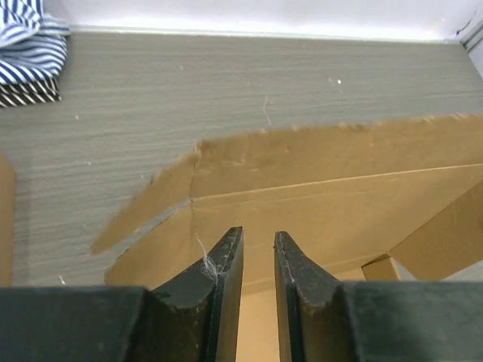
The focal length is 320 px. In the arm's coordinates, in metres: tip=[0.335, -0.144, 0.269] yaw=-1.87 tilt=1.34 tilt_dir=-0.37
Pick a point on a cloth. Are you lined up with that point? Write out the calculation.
Cloth: pixel (33, 36)
Where the gripper would land if lowered vertically: (197, 300)
Error right in the image ≈ -0.237 m
Error up in the image ≈ 0.301 m
Image right, in the arm's axes = (cos(yaw), sin(yaw)) = (cos(-1.87), sin(-1.87)) = (-0.295, -0.956)
Image up, in the arm's axes = (-sin(yaw), cos(yaw)) = (0.956, -0.295)
Move = error right × image right + error up × image up = -0.237 × (-0.295, -0.956) + 0.301 × (0.956, -0.295) = (0.358, 0.138) m
Target = tip + move = (0.335, -0.144) + (0.358, 0.138) = (0.693, -0.006) m
Length of the move = √(0.358² + 0.138²) = 0.384 m
Lined up (within 0.02 m)? 0.384 ≥ 0.02, so no
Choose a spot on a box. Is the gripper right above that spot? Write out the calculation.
Box: pixel (408, 191)
Where the gripper would land if lowered vertically: (197, 300)
Error right in the image ≈ 0.130 m
Error up in the image ≈ 0.058 m
Image right, in the arm's axes = (cos(yaw), sin(yaw)) = (cos(-1.87), sin(-1.87)) = (-0.295, -0.956)
Image up, in the arm's axes = (-sin(yaw), cos(yaw)) = (0.956, -0.295)
Move = error right × image right + error up × image up = 0.130 × (-0.295, -0.956) + 0.058 × (0.956, -0.295) = (0.017, -0.141) m
Target = tip + move = (0.335, -0.144) + (0.017, -0.141) = (0.352, -0.285) m
Length of the move = √(0.017² + (-0.141)²) = 0.142 m
Lined up (within 0.02 m)? 0.142 ≥ 0.02, so no
